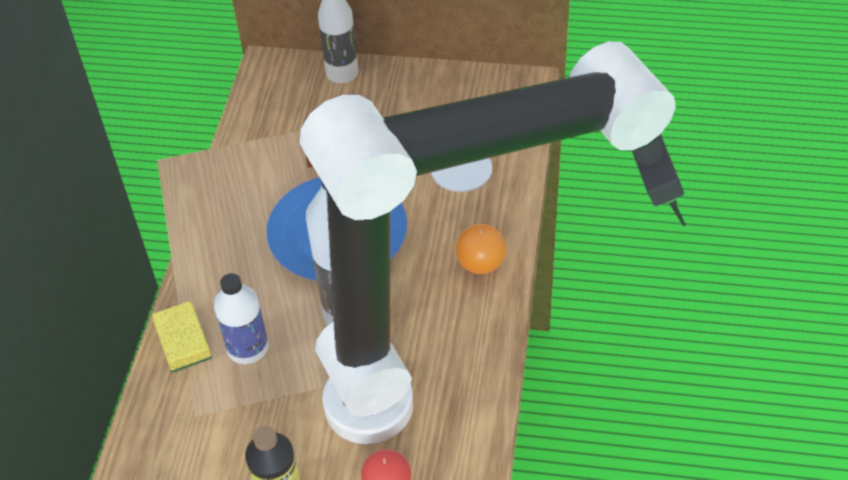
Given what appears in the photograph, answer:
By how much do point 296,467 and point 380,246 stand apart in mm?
372

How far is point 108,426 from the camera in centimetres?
279.4

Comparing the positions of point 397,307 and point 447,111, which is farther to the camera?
point 397,307

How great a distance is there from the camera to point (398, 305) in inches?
76.56

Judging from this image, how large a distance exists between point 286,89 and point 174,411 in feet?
2.265

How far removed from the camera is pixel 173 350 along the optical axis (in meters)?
1.870

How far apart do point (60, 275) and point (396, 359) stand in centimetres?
102.4

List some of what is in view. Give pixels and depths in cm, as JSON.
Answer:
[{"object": "bottle", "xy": [240, 320], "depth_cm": 180.2}]

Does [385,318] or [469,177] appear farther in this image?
[469,177]

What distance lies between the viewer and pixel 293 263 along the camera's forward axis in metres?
1.987

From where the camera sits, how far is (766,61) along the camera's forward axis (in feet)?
11.352

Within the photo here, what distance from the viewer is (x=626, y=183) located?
3.193 m

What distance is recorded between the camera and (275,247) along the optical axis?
2007mm

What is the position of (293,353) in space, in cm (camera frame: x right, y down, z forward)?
(-19.8, 17.2, 189.4)

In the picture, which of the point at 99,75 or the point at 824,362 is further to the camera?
the point at 99,75

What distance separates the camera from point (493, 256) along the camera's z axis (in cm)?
193.0

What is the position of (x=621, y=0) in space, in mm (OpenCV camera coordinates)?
(578, -702, 3652)

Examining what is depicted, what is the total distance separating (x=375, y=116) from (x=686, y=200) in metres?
1.864
